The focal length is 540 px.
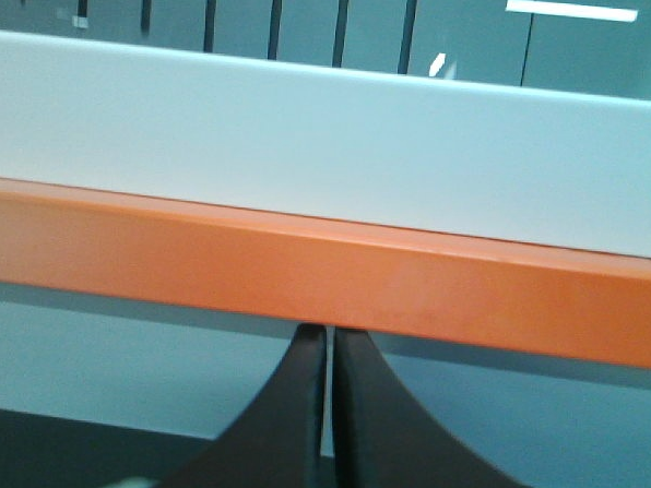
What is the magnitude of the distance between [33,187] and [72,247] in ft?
0.092

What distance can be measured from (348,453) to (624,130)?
12.4 cm

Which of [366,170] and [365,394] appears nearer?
[365,394]

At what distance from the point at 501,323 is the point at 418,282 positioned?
24 mm

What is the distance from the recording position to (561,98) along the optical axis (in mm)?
148

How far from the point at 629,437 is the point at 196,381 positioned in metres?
0.143

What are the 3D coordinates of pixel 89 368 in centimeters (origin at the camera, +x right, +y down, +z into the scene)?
(-8.2, 4.3, 19.0)

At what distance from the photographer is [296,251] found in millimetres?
141

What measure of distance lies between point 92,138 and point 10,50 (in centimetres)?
3.6

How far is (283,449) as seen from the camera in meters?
0.067

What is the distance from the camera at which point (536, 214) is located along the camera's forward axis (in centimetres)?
15.5

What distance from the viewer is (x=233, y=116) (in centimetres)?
15.9

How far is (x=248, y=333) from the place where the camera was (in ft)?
0.592

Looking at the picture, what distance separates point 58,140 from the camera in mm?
167

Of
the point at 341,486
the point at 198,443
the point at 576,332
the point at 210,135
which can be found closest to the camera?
the point at 341,486

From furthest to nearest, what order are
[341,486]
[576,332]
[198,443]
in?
[198,443] → [576,332] → [341,486]

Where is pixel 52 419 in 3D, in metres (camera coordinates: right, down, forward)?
(-0.097, 0.063, 0.196)

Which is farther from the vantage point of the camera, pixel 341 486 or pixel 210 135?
pixel 210 135

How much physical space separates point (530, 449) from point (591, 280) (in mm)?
74

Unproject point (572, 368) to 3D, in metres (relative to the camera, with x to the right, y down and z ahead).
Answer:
(0.078, 0.039, 0.172)

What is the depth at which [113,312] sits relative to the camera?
18.4 cm

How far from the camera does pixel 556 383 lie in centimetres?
17.4
